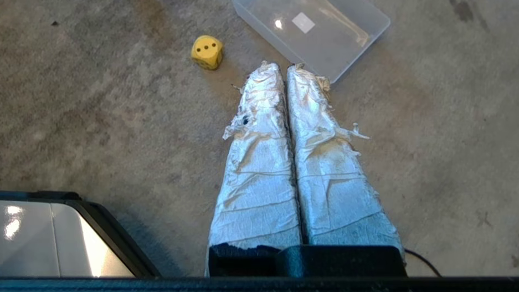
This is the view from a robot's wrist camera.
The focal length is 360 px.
the yellow die how wide Answer: 6.2 centimetres
Tell me the distance from the viewpoint to the yellow die. Answer: 67.0 centimetres
